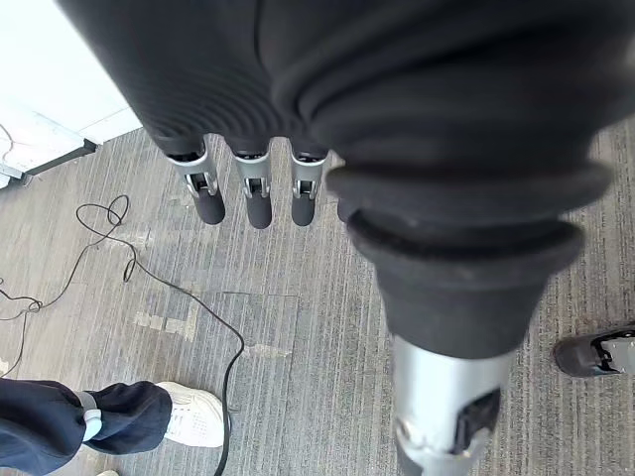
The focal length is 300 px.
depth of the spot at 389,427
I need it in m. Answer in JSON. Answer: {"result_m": 0.559}
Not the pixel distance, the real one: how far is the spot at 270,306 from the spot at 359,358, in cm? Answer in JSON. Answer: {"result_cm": 25.1}
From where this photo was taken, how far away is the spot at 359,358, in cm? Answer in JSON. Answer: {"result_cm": 61.3}
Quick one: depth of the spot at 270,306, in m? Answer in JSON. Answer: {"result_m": 0.733}
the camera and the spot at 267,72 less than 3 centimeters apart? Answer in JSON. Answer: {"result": false}
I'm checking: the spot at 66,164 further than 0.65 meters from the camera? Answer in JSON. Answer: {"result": true}
